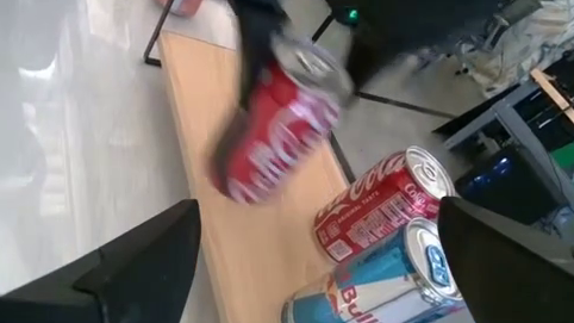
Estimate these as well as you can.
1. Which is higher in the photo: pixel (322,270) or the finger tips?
The finger tips.
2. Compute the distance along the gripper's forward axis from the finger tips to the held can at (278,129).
14.2cm.
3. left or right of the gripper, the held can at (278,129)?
Left.
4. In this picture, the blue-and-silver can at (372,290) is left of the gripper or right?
Right.
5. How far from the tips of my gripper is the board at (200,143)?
28.0cm.
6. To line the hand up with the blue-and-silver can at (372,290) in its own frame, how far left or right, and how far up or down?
4.7cm to the right, then 10.9cm down.
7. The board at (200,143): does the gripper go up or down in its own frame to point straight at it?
Down.
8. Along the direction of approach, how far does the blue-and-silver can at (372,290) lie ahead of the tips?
10.1cm.
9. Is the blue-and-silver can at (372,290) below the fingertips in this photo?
Yes.
